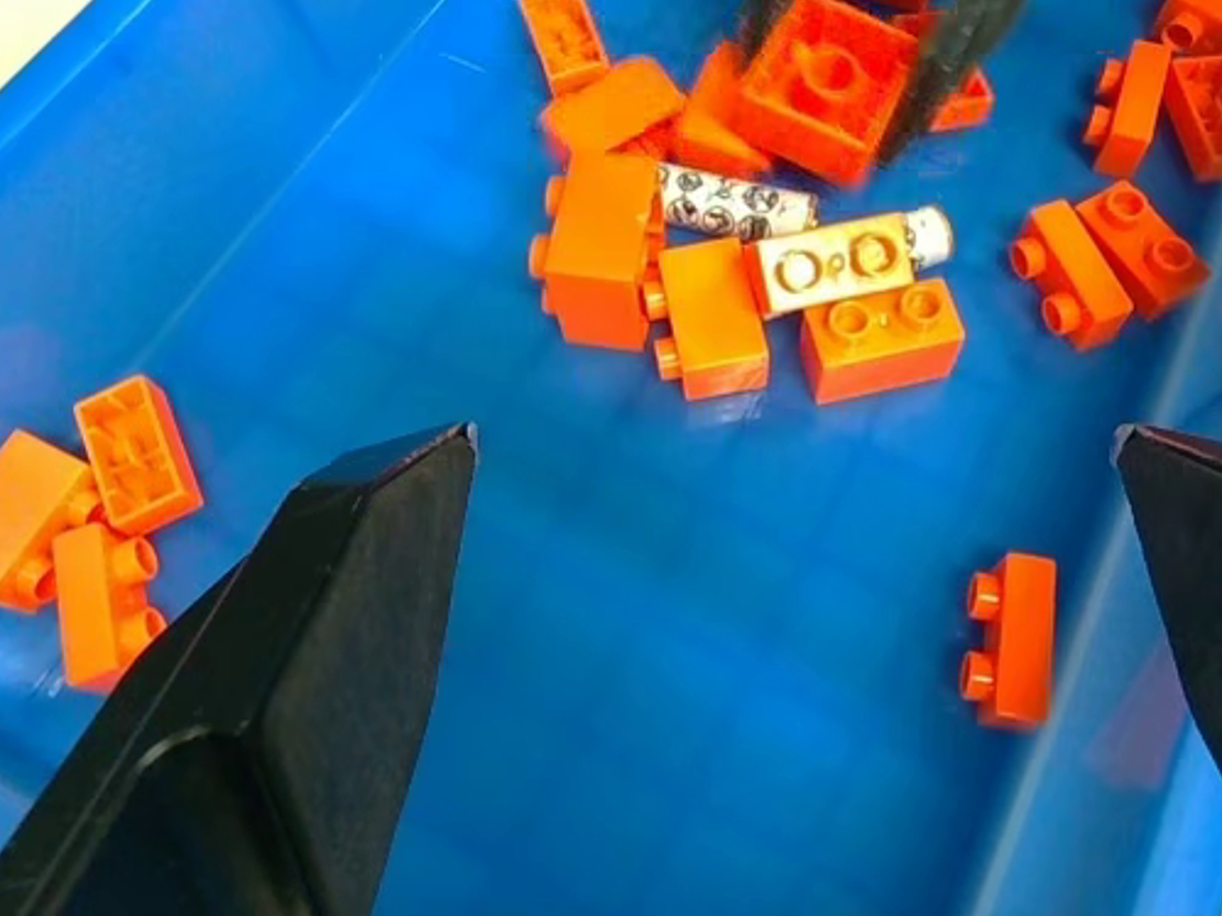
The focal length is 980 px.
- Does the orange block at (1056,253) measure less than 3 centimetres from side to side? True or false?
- True.
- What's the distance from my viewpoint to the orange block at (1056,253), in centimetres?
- 20.7 centimetres.
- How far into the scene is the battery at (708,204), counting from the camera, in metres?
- 0.215 metres.
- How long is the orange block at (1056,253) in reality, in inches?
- 1.3 inches.
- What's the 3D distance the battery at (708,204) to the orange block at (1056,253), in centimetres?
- 7.6 centimetres.
